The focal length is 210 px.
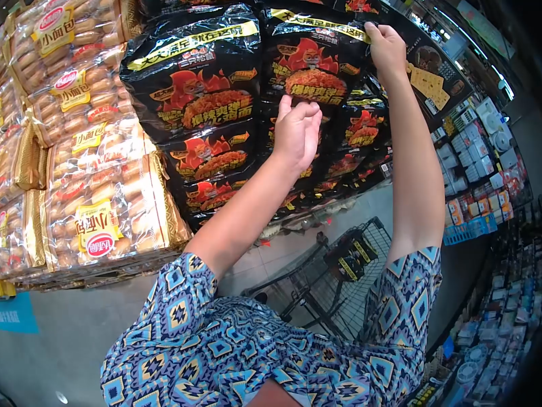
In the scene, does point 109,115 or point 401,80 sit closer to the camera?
point 401,80

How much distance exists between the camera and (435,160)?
233mm

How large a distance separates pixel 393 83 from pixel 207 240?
0.393 meters

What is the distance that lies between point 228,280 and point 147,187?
1187mm

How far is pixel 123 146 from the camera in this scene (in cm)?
37.8

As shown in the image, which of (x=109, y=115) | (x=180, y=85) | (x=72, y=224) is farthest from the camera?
(x=109, y=115)

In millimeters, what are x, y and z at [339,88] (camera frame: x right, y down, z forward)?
(135, -215, 335)

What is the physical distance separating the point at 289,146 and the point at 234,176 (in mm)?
203

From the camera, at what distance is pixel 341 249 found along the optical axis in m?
1.079

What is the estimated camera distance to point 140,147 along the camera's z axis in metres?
0.419

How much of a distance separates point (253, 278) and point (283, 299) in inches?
12.73

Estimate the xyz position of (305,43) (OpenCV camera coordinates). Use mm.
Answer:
(64, -255, 261)

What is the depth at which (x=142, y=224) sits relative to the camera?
327 mm

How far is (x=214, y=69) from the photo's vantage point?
0.747ft

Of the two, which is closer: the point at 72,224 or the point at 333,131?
the point at 72,224

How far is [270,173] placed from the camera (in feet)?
1.021

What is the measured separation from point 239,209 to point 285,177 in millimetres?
88

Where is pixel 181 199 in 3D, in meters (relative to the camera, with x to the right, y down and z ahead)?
(-0.222, -0.010, 0.484)

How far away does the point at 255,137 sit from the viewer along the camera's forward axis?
0.417 meters

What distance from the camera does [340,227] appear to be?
187.6cm

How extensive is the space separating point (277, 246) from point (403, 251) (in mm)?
1408

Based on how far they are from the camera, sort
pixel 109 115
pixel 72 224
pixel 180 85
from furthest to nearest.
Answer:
pixel 109 115
pixel 72 224
pixel 180 85
